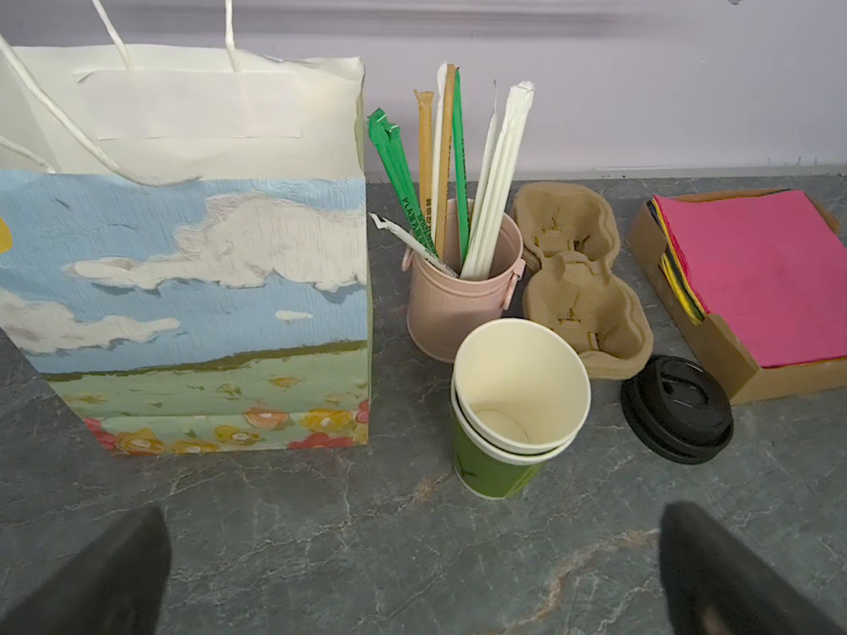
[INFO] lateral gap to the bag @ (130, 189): left 11.9 cm
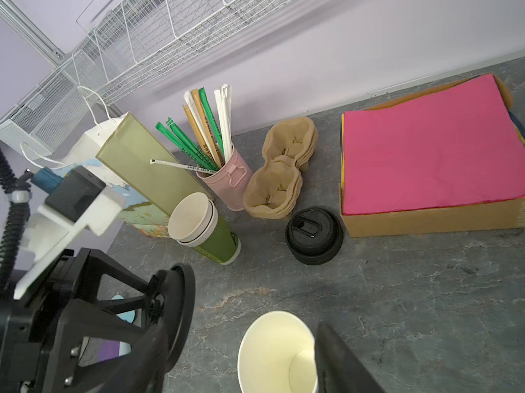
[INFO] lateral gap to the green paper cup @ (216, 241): left 3.6 cm
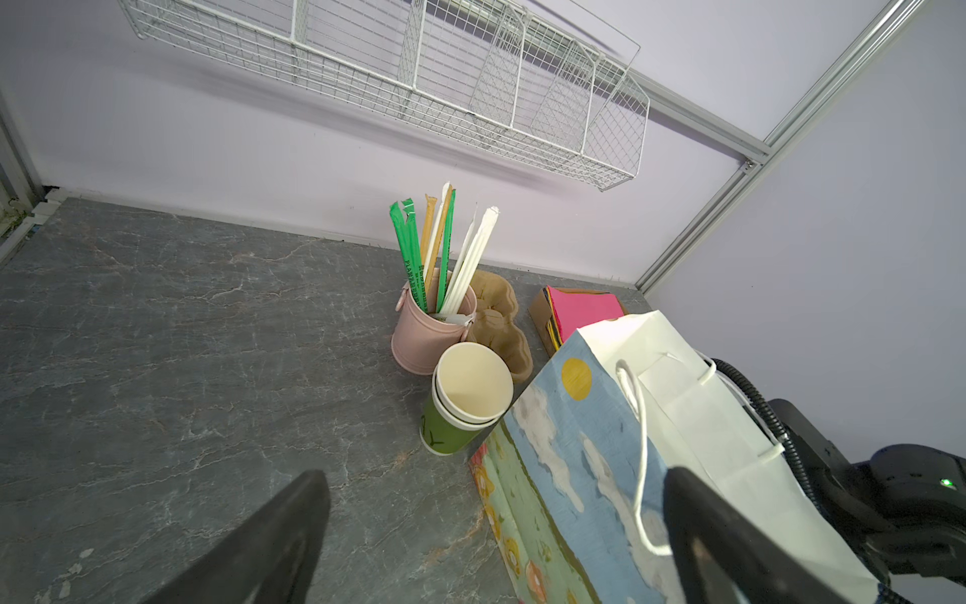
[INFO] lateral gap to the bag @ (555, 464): right 6.2 cm
